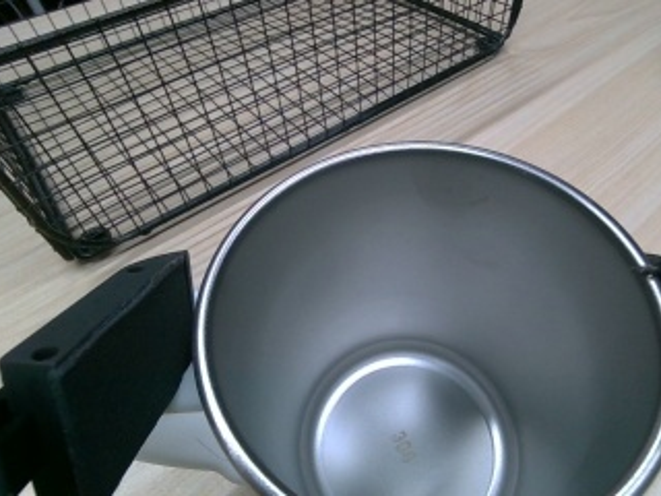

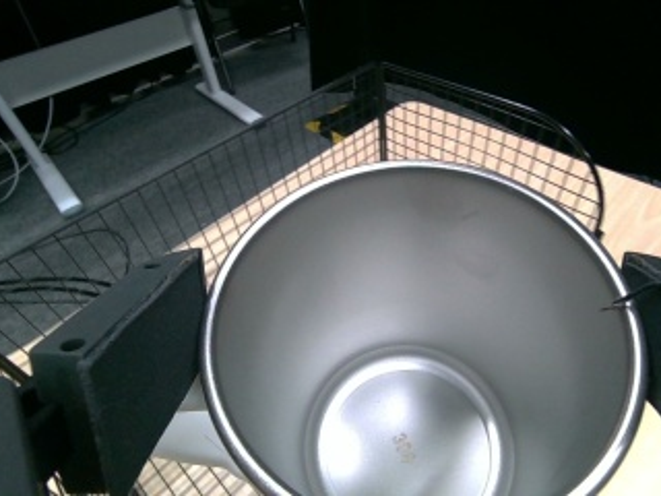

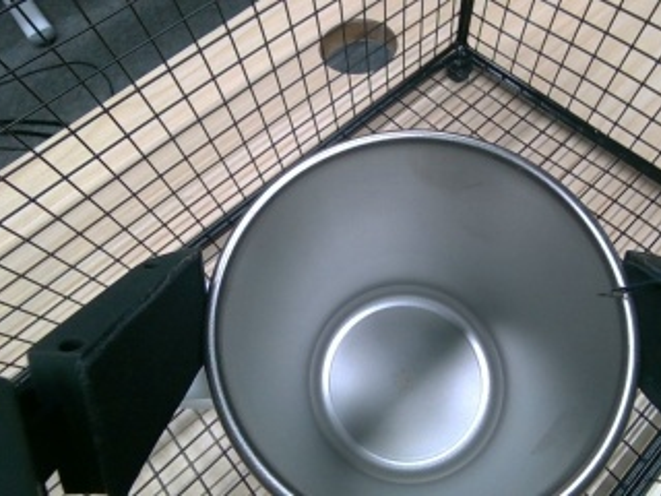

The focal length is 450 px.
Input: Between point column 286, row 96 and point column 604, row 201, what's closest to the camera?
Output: point column 604, row 201
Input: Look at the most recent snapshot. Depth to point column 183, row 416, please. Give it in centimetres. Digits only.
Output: 19.6
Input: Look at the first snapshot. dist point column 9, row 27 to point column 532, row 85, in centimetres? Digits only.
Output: 44.0
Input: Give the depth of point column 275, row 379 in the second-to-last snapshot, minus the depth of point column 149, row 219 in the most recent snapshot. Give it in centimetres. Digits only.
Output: -14.1
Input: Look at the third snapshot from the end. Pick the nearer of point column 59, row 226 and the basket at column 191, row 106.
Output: point column 59, row 226
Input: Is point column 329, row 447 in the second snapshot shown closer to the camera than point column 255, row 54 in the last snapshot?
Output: Yes
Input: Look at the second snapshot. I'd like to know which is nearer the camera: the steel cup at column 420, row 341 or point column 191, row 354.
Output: point column 191, row 354
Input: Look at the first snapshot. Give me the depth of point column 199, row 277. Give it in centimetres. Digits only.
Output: 21.9
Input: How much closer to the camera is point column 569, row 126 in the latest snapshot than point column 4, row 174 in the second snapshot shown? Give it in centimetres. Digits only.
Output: 153.3
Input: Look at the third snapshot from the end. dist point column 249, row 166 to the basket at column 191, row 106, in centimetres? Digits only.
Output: 7.9
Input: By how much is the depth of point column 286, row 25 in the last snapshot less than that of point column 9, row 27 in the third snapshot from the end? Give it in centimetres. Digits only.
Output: 11.2
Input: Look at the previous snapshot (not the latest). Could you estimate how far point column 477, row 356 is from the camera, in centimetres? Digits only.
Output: 11.8
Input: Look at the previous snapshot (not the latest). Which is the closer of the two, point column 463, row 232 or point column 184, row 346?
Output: point column 184, row 346
